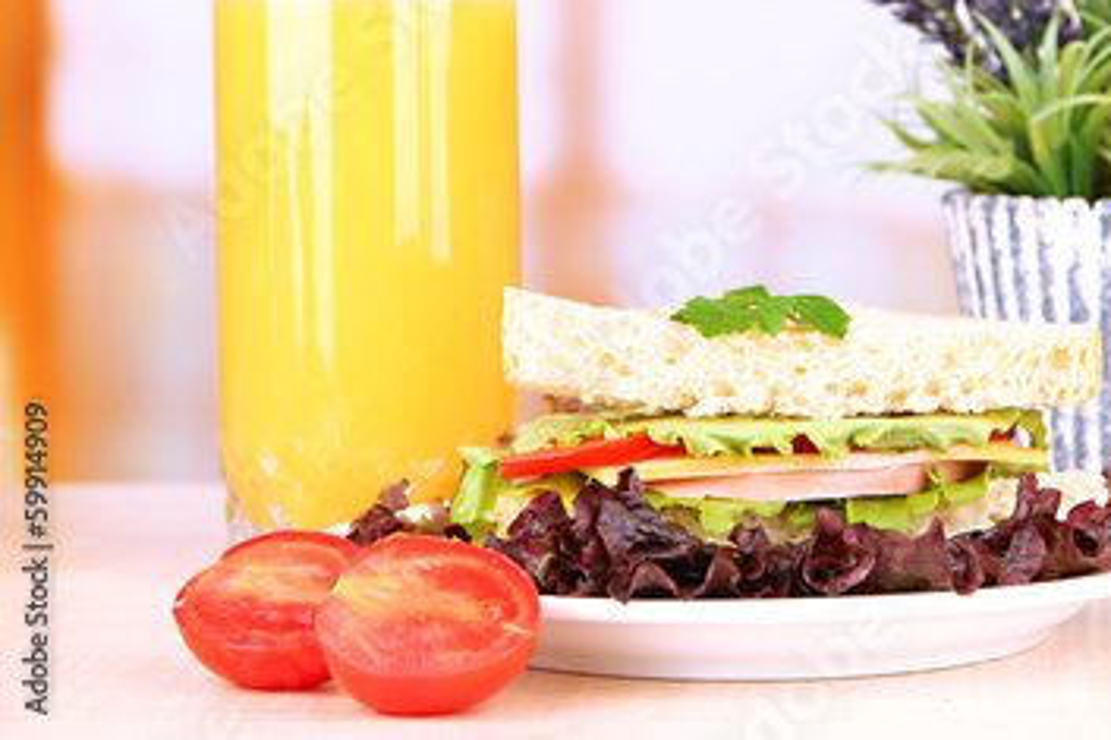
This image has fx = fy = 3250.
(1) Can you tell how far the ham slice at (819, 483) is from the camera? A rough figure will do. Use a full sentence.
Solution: Seen from the camera, the ham slice at (819, 483) lies at a depth of 27 inches.
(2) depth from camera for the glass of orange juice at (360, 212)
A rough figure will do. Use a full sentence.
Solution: The depth of the glass of orange juice at (360, 212) is 30 inches.
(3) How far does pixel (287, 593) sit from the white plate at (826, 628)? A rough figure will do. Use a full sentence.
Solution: In the real scene, the white plate at (826, 628) and pixel (287, 593) are separated by 4 inches, point to point.
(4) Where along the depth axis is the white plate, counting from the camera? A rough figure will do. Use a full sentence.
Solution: The white plate lies at roughly 26 inches from the camera.
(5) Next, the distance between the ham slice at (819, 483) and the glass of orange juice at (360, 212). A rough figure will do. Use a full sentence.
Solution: The estimated distance from the glass of orange juice at (360, 212) to the ham slice at (819, 483) is 6 inches.
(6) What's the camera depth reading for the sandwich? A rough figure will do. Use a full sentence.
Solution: Seen from the camera, the sandwich lies at a depth of 27 inches.
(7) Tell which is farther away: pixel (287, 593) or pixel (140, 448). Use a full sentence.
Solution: Measured from the camera, the farther of pixel (287, 593) and pixel (140, 448) is pixel (140, 448).
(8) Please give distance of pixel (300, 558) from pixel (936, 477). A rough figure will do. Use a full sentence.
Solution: The straight-line distance between pixel (300, 558) and pixel (936, 477) is 5 inches.
